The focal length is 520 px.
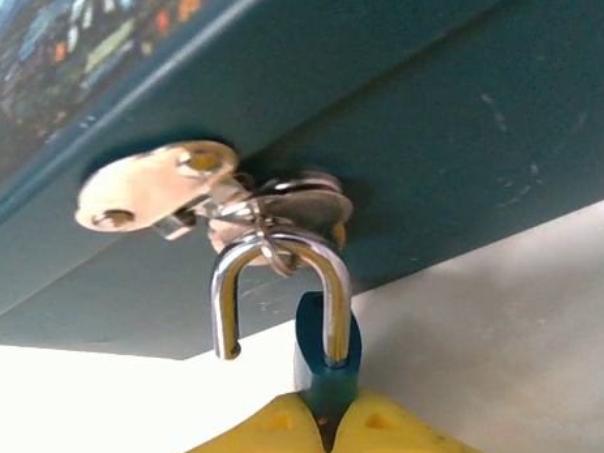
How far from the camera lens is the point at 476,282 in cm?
9.8

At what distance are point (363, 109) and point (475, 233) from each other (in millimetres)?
44

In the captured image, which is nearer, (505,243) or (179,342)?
(505,243)

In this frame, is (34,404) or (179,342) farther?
(34,404)

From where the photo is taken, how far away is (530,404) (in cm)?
8.6

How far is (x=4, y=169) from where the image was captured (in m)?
0.07

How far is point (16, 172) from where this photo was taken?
0.212 ft

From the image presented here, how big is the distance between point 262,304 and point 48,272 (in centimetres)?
4.8

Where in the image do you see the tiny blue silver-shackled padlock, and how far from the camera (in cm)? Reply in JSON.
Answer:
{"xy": [328, 355], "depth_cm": 8.4}

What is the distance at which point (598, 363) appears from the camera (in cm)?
8.1

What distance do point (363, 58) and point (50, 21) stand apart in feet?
0.16

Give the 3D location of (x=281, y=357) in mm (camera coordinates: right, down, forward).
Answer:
(-5, 32, 127)

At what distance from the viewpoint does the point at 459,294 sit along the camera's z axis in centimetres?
10.0

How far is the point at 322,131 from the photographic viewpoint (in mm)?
64

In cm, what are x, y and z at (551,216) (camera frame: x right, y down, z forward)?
(4.5, -0.2, 9.1)

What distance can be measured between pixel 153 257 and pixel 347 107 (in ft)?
0.15

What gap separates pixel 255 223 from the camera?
0.07 metres

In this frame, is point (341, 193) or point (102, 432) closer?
point (341, 193)
